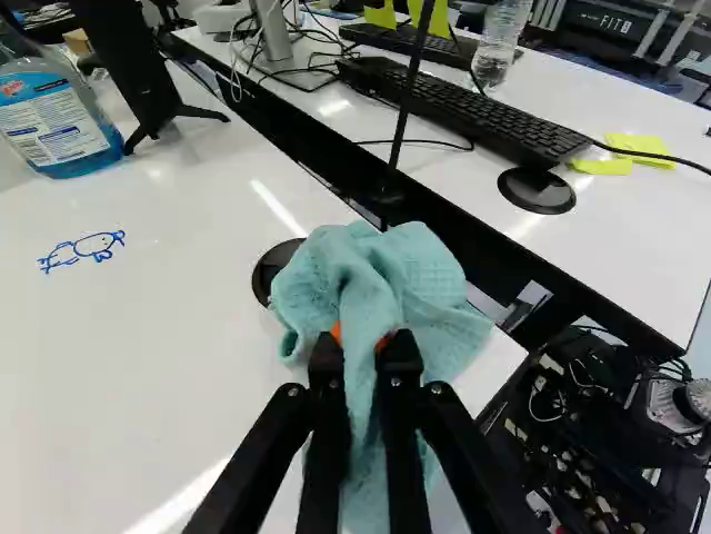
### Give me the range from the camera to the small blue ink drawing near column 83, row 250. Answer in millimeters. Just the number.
269

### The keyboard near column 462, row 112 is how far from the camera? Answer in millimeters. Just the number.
372

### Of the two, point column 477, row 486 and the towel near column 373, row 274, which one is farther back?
towel near column 373, row 274

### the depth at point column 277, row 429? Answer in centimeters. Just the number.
10.7

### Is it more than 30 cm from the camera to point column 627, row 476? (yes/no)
Yes.

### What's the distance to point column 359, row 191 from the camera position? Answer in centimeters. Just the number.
36.0

